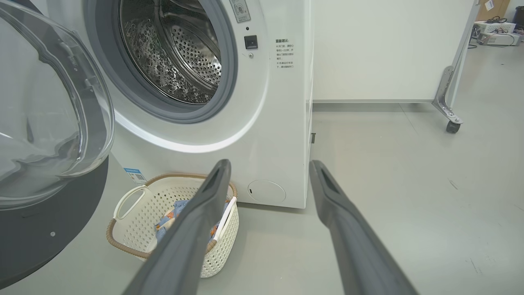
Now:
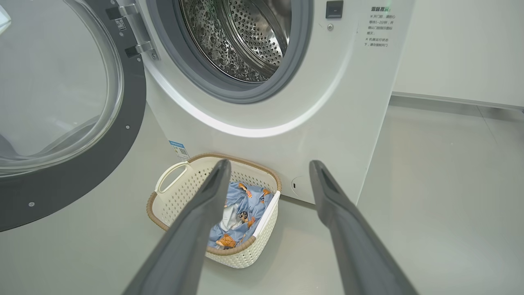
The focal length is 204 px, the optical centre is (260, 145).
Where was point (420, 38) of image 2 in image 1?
[342, 53]
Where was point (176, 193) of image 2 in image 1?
[136, 218]
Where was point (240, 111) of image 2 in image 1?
[190, 130]
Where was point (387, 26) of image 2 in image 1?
[290, 52]
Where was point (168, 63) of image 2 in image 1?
[116, 94]
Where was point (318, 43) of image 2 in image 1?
[244, 68]
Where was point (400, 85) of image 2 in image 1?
[334, 93]
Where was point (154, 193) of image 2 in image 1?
[113, 220]
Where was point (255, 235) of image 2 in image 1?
[215, 239]
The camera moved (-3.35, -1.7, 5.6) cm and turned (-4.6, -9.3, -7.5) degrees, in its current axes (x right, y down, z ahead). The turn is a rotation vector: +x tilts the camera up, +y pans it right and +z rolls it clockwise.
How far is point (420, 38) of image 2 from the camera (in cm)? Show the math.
In image 1: (342, 53)
Lens distortion: too large to triangulate
Depth ≈ 67.2 cm
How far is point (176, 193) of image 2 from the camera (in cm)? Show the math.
In image 1: (136, 218)
Lens distortion: small
Corrected for the turn = (136, 218) rotated by (4.6, 9.3, 7.5) degrees = (173, 182)
Disparity in y = 182 - 193 = -11 px
Pixels from centre = 182 - 145 = 37 px
Depth = (focal length · move down - pixels from centre · move ahead) / disparity = (204 · (-1.7) - 37 · 5.6) / (-11) = (-346.8 - 207.2) / (-11) = -554 / (-11) = 50.4 cm
